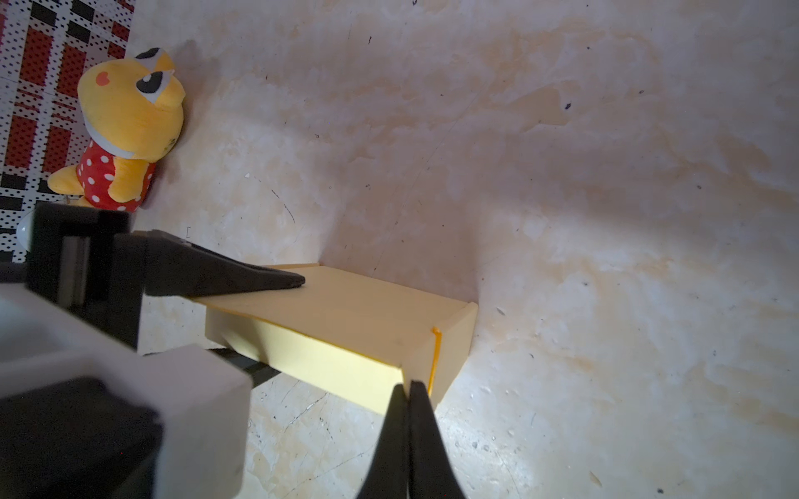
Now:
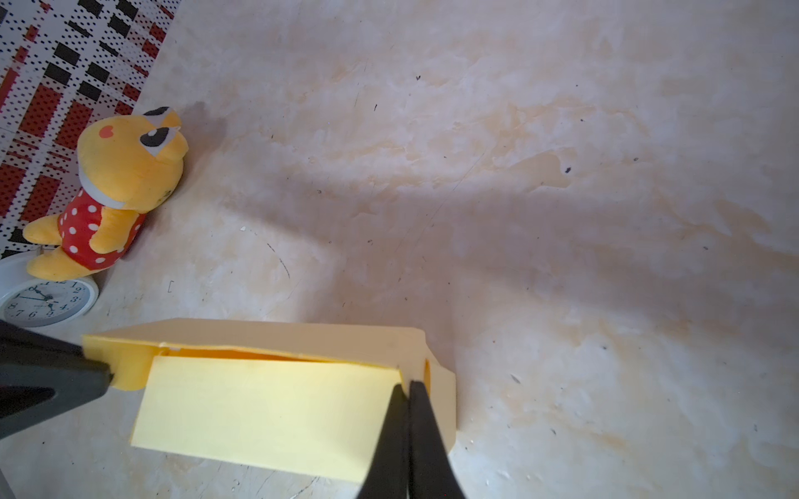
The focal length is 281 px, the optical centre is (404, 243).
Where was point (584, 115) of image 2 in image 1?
[591, 42]
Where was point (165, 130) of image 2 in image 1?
[159, 74]
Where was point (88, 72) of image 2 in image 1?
[73, 11]
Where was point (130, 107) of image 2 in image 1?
[122, 49]
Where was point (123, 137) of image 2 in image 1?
[120, 84]
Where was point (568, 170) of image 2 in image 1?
[568, 106]
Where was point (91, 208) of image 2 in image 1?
[104, 159]
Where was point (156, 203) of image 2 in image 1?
[163, 152]
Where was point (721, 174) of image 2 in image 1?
[731, 106]
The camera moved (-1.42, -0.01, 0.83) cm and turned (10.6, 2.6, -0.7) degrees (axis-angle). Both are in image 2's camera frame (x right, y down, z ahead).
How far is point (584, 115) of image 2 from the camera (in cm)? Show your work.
In image 1: (591, 42)
Lens distortion: small, but non-square pixels can throw off triangulation
Estimated depth ≈ 20.8 cm
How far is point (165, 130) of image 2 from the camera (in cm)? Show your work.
In image 1: (159, 74)
Lens distortion: small, but non-square pixels can throw off triangulation
Estimated depth ≈ 30.2 cm
